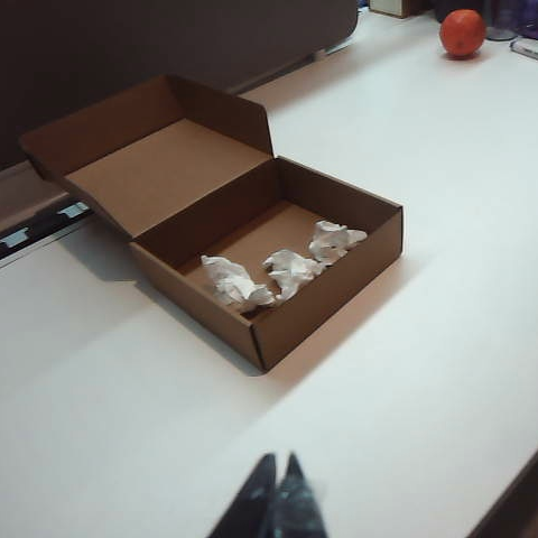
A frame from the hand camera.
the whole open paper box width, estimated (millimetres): 223
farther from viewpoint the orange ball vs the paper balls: orange ball
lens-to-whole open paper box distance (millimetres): 464
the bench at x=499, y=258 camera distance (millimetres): 528
